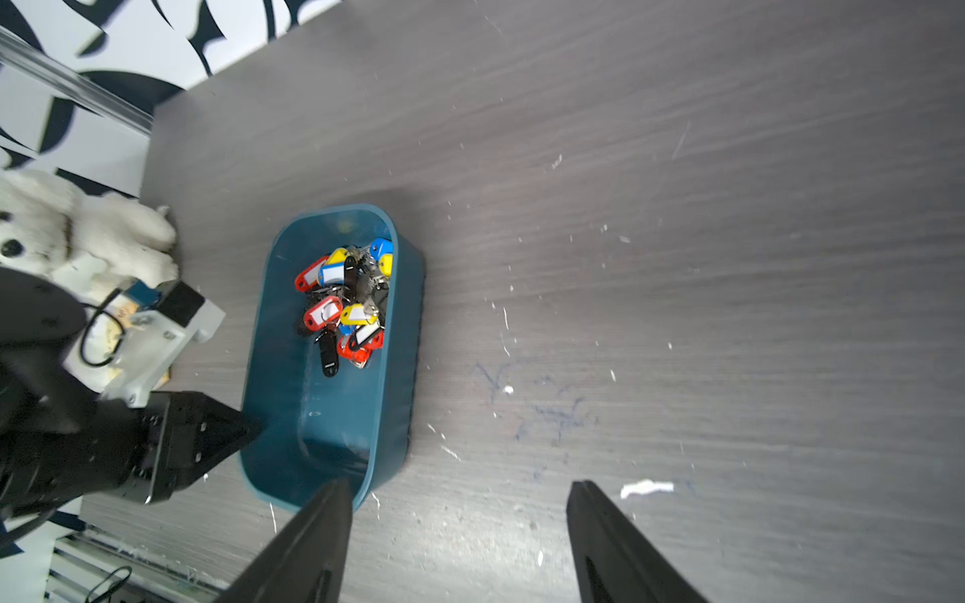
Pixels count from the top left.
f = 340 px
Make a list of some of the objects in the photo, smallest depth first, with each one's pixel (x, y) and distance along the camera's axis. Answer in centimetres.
plastic key tag: [364, 334]; 33.0 cm
plastic key tag: [354, 314]; 33.1 cm
plastic key tag: [350, 274]; 33.2 cm
plastic key tag: [379, 295]; 33.3 cm
plastic key tag: [380, 246]; 33.5 cm
plastic key tag: [328, 310]; 33.6 cm
plastic key tag: [328, 274]; 33.7 cm
plastic key tag: [359, 358]; 34.1 cm
blue plastic bin: [354, 424]; 34.3 cm
plastic key tag: [327, 341]; 35.1 cm
plastic key tag: [307, 279]; 35.5 cm

